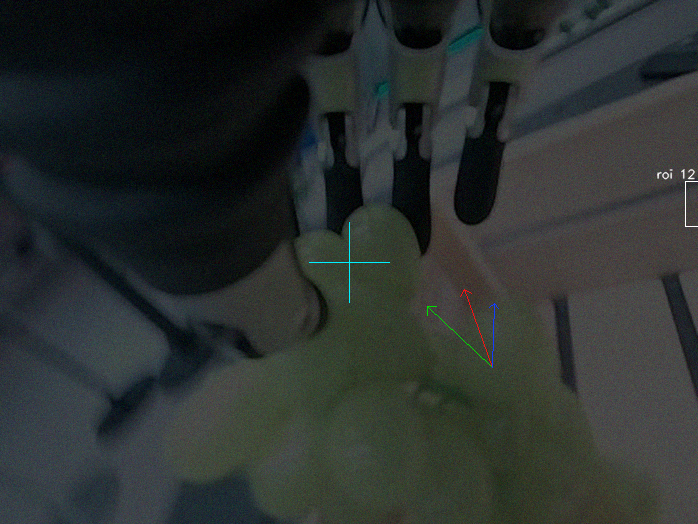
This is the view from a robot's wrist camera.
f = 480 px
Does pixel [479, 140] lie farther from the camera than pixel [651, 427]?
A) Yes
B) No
B
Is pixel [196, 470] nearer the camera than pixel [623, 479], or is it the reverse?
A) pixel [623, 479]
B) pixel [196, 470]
B
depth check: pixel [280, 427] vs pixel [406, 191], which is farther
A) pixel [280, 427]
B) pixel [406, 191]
B
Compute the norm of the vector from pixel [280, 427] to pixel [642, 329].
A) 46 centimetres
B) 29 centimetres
B
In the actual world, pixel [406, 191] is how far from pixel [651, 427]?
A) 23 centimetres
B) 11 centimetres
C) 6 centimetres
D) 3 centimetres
A
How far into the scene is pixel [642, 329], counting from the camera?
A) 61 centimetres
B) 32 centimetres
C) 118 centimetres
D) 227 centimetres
B
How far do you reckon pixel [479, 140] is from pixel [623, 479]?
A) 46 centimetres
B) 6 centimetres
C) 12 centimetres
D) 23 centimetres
C
